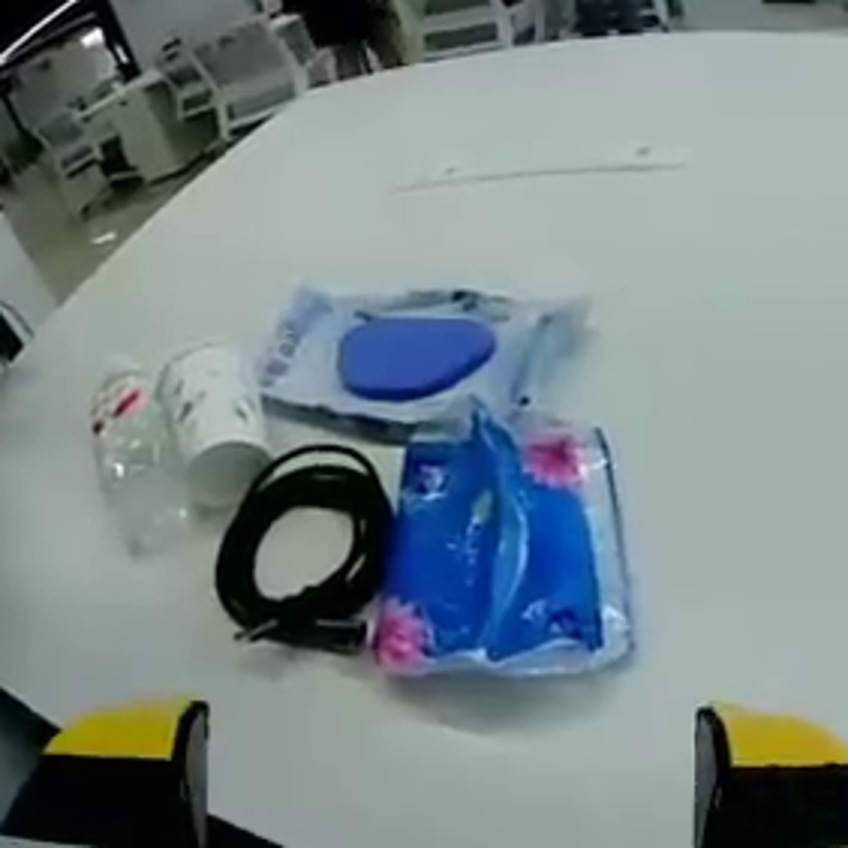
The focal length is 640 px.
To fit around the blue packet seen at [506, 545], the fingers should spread 10.6 centimetres.
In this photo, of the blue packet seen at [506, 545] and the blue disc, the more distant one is the blue disc.
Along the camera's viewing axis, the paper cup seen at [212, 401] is 34.7 centimetres out.
